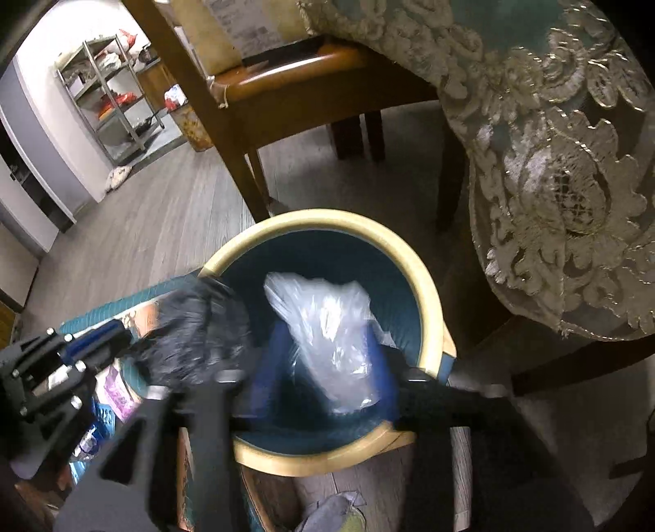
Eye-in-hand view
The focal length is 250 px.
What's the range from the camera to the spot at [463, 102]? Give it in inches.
About 5.2 inches
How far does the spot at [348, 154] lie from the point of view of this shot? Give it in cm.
About 75.8 centimeters
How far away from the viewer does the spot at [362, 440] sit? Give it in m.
About 0.150 meters
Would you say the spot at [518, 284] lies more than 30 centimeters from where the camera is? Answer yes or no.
No
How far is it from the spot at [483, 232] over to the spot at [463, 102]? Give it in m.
About 0.102 meters
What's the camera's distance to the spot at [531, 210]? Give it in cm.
About 9.7 centimeters
